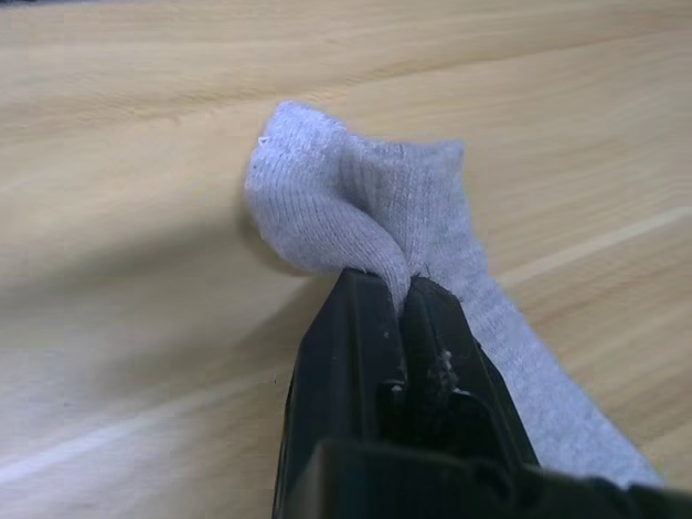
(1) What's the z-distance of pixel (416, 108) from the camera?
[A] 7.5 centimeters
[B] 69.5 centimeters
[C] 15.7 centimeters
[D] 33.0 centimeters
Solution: C
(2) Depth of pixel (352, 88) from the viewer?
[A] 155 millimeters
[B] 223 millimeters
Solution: A
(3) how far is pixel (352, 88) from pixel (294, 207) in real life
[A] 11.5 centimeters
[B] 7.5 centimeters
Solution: B
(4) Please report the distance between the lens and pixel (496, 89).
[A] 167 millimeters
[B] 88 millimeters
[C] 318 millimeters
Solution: A
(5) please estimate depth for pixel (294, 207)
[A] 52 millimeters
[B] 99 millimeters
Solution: B
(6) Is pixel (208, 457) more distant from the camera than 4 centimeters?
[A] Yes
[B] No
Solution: A
